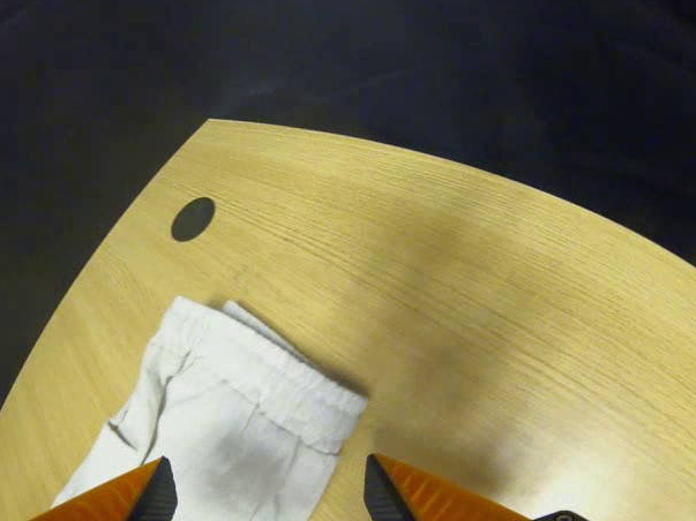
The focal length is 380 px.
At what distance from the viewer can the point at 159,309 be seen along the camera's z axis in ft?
0.966

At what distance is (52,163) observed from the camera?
1.017 feet

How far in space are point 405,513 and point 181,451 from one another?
17.7 centimetres

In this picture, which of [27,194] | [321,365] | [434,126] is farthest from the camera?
[434,126]

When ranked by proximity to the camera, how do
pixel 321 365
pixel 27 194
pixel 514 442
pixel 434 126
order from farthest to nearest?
pixel 434 126 > pixel 27 194 > pixel 321 365 > pixel 514 442

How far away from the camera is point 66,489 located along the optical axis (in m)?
0.205

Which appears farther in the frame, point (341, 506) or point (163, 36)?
point (163, 36)

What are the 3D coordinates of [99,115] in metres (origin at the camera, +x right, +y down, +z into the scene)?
(-0.275, -0.211, 0.335)

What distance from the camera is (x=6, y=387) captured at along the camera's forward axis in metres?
0.316

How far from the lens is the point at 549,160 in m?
0.511

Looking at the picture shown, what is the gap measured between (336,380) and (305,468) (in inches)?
2.45

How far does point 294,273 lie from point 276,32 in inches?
16.18

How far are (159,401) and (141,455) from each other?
0.053 m

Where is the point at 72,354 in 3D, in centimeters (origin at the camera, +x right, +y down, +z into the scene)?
(-29.8, 11.1, 30.8)

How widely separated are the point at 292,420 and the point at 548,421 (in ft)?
0.483

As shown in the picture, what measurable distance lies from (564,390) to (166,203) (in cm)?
42.2

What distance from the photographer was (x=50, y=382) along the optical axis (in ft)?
0.976

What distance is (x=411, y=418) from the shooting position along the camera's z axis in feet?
0.611

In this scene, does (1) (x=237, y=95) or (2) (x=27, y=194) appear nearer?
(2) (x=27, y=194)

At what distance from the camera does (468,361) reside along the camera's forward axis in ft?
0.644

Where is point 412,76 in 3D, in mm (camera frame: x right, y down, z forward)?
(119, -328, 511)

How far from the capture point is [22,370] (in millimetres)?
333

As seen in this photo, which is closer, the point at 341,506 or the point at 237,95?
the point at 341,506
